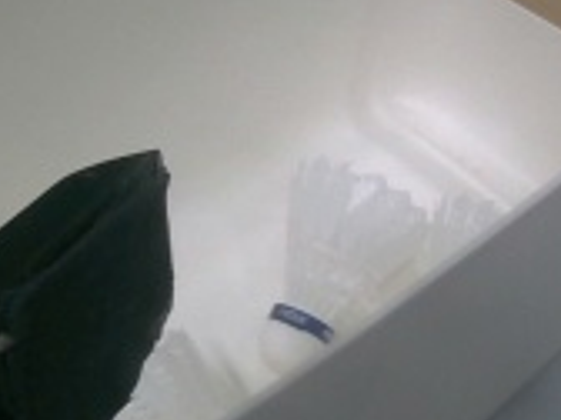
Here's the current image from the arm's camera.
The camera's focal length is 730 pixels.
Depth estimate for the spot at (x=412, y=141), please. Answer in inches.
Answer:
14.4
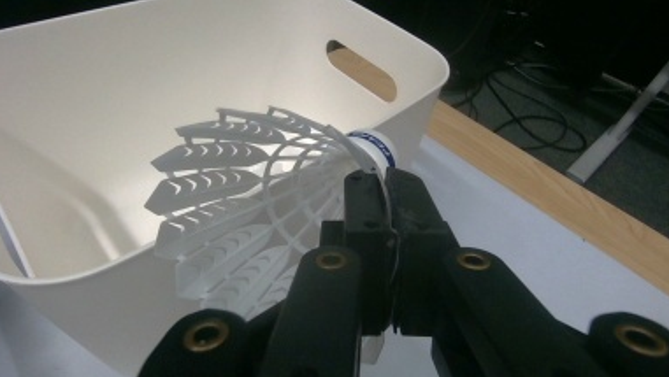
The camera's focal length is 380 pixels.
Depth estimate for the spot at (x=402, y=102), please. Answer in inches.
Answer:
11.6
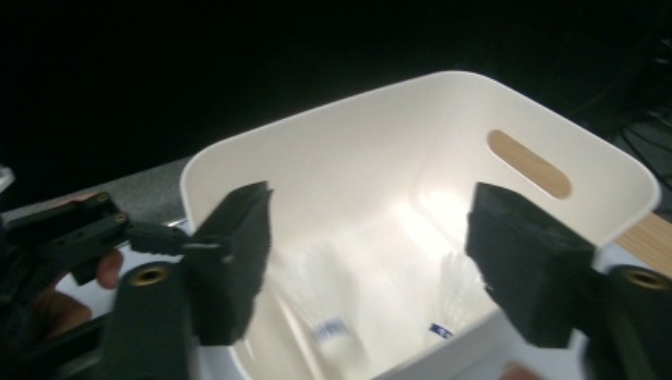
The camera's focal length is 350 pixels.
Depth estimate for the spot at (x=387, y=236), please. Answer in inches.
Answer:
14.0
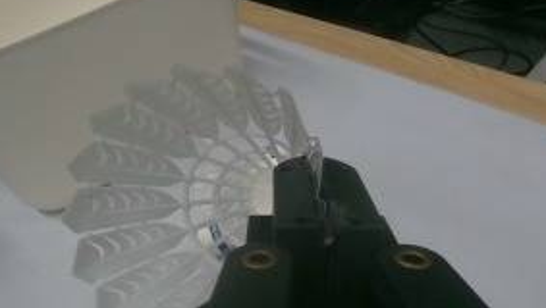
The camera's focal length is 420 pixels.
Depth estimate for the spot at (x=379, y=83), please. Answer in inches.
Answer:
17.5
